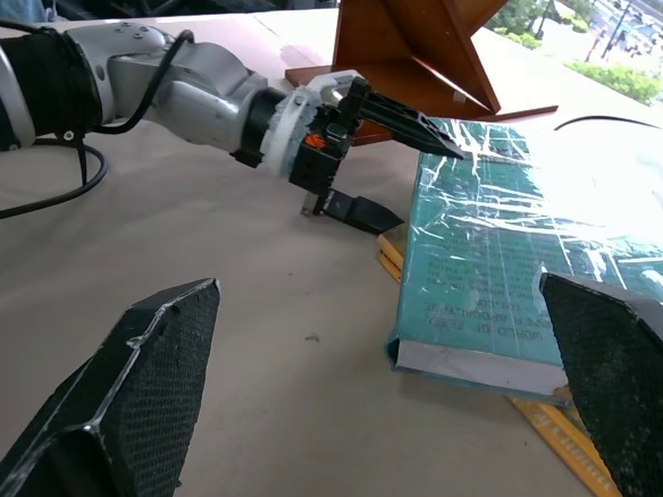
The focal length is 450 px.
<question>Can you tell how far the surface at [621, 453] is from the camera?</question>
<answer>7.1 cm</answer>
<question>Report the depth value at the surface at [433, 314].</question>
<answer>23.1 cm</answer>
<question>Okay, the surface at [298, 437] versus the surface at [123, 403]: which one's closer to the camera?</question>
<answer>the surface at [123, 403]</answer>
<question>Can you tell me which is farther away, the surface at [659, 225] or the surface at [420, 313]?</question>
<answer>the surface at [659, 225]</answer>
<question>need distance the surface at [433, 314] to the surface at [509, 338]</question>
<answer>3.9 cm</answer>
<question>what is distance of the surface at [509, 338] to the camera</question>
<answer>22.2 cm</answer>
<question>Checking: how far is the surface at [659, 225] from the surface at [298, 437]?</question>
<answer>26.9 cm</answer>
